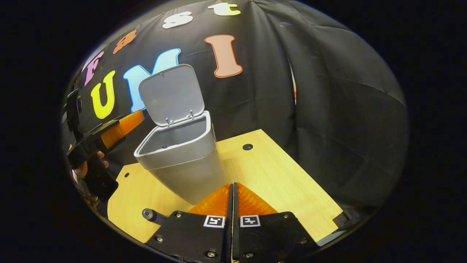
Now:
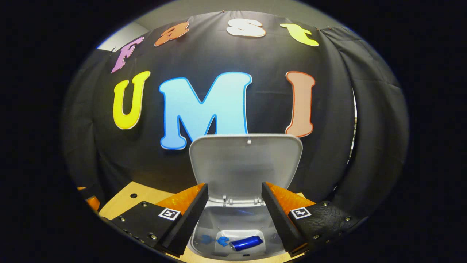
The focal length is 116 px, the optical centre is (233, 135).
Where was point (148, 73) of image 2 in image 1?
[113, 71]
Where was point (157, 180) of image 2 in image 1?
hidden
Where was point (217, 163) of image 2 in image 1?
[153, 91]
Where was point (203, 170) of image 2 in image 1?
[148, 99]
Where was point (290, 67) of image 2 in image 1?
[210, 34]
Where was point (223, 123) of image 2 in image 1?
hidden
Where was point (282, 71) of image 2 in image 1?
[202, 38]
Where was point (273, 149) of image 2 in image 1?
[176, 74]
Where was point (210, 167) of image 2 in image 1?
[151, 95]
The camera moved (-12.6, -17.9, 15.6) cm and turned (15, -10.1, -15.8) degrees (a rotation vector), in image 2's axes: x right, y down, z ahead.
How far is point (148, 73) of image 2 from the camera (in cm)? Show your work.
Match in image 1: (113, 71)
Lens distortion: too large to triangulate
Estimated depth ≈ 34.7 cm
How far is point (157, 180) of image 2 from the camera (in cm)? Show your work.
Match in image 1: hidden, so can't triangulate
Estimated depth ≈ 49.3 cm
